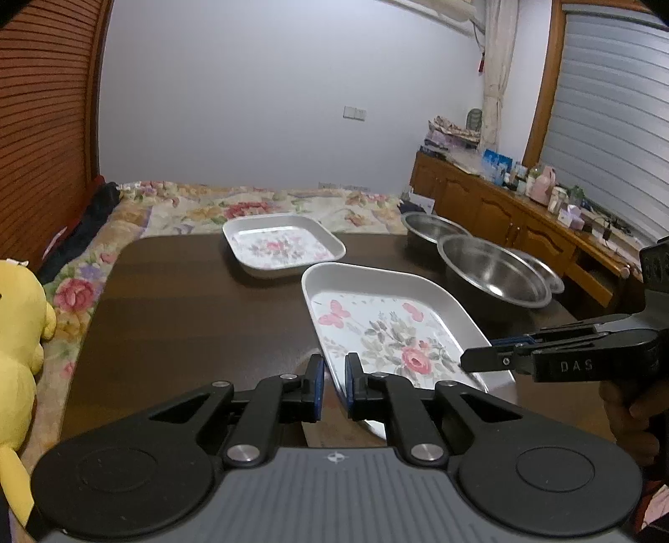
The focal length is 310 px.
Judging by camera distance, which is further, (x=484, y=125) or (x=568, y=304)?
(x=484, y=125)

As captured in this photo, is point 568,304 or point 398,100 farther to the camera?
point 398,100

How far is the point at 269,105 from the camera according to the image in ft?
5.929

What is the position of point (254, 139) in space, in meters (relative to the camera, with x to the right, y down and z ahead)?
(-0.587, -1.039, 1.916)

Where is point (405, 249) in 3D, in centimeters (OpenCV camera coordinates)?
(11.0, -6.6, 50.9)

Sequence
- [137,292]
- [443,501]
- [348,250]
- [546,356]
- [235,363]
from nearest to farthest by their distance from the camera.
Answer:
[443,501], [546,356], [235,363], [137,292], [348,250]

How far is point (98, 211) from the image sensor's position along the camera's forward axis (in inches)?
33.83

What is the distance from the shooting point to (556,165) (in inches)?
61.80

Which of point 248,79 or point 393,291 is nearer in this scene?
point 393,291

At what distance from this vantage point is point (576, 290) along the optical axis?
50.37 inches

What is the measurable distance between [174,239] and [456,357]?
15.79 inches

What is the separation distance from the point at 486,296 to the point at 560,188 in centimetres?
159.6

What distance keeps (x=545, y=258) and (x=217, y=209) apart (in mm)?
1545

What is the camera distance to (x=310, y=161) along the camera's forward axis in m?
2.139

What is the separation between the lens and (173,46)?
52.12 inches

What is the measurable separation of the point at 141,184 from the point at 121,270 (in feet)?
3.640

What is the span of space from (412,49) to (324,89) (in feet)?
2.571

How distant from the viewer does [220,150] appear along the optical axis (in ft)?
6.170

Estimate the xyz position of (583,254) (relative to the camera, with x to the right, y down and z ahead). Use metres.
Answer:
(1.163, -0.169, 1.135)

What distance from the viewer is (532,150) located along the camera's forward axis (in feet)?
5.503

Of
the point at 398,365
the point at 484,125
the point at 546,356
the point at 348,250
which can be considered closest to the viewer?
the point at 546,356

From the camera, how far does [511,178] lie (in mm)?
1770

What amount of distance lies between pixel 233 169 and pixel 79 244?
4.890 feet
